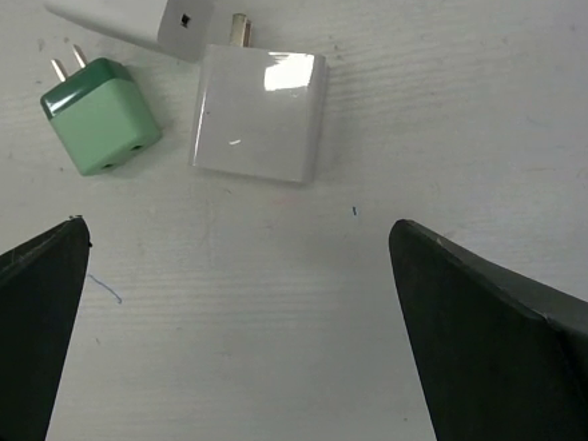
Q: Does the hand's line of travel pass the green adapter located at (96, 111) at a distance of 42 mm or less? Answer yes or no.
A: no
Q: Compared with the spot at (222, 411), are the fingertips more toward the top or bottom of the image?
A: Top.
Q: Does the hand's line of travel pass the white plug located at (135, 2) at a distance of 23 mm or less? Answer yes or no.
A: no
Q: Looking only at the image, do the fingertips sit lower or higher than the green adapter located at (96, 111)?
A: Lower.
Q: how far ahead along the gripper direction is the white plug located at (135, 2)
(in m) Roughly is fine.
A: 0.10 m.
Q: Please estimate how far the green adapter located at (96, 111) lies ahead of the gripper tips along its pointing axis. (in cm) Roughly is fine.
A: Approximately 10 cm.
